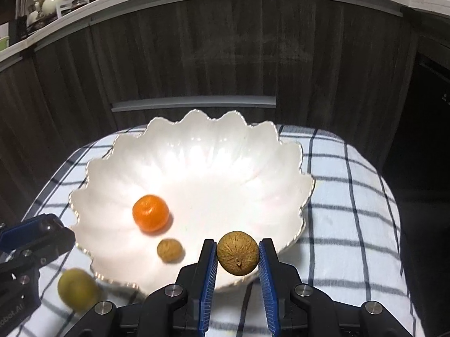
(1) Depth comparison between the yellow-green fruit at 78,289 and the white scalloped bowl: which is farther?
Solution: the white scalloped bowl
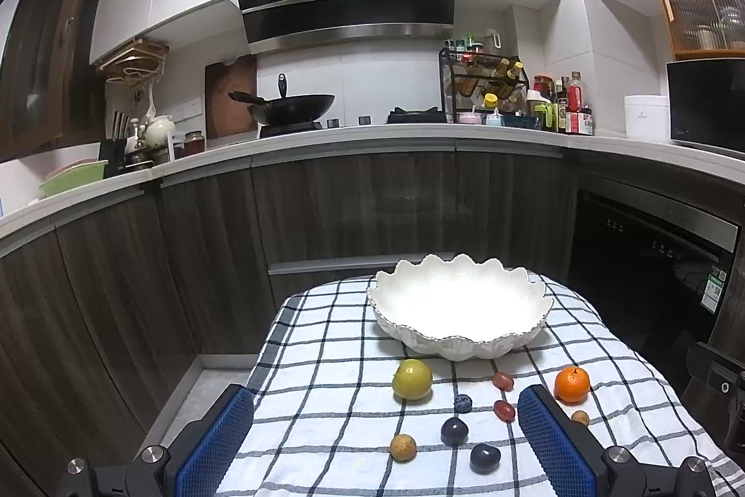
(2) Depth comparison between the wok and the blueberry: which is farther?
Solution: the wok
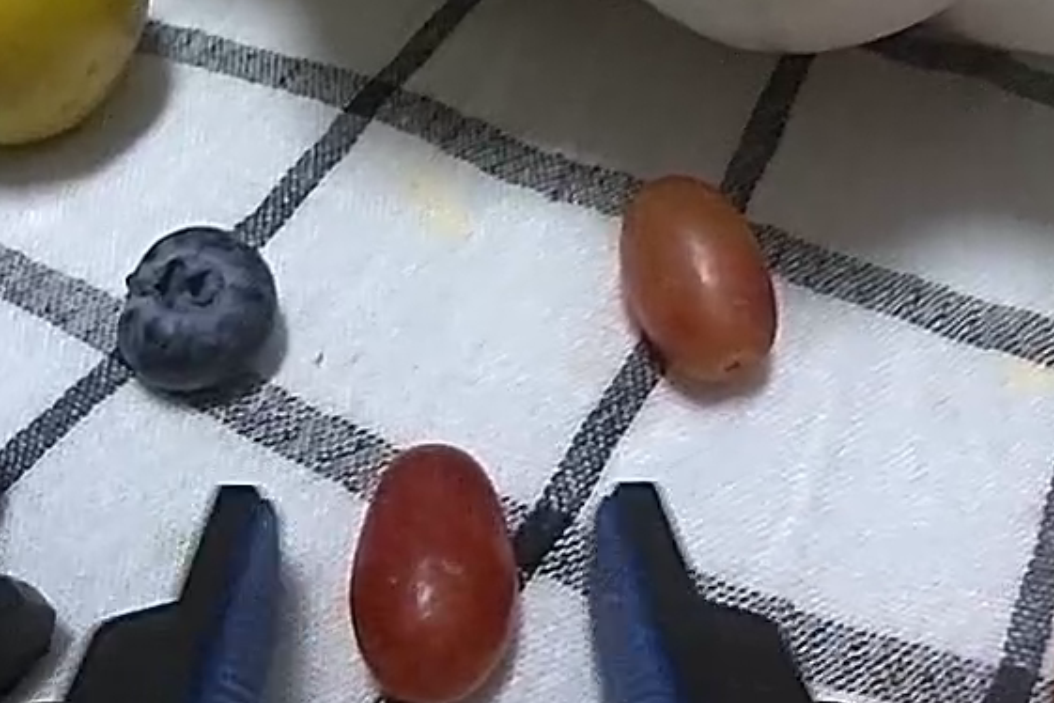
(3) Depth comparison between the blueberry and the red grape: which is farther?
Solution: the blueberry
